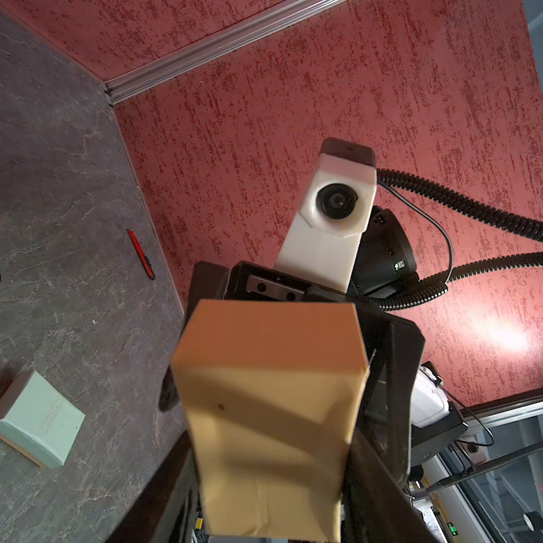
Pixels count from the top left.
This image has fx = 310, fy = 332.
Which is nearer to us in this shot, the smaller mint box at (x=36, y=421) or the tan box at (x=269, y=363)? The tan box.
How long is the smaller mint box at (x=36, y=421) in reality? 80 mm.
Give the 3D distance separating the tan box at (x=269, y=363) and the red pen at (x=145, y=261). 596 mm.
